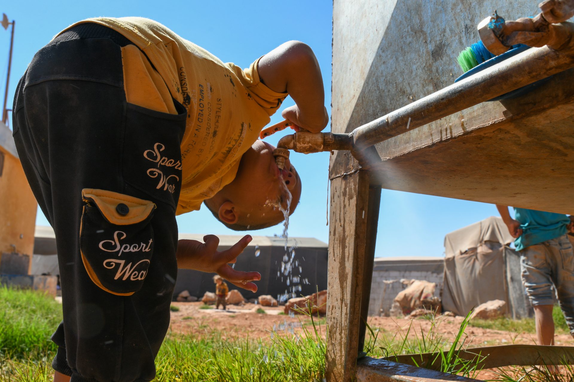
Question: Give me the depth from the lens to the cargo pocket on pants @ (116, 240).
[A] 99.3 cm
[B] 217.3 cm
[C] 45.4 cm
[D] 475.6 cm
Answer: A

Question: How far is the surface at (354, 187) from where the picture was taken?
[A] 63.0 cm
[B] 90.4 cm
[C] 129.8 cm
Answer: C

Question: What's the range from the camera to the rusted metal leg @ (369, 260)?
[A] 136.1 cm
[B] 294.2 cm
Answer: A

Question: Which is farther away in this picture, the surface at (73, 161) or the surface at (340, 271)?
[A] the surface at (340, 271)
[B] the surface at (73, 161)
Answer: A

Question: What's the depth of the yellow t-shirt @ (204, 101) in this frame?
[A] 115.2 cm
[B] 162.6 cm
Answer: A

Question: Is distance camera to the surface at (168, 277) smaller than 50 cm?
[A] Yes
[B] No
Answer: B

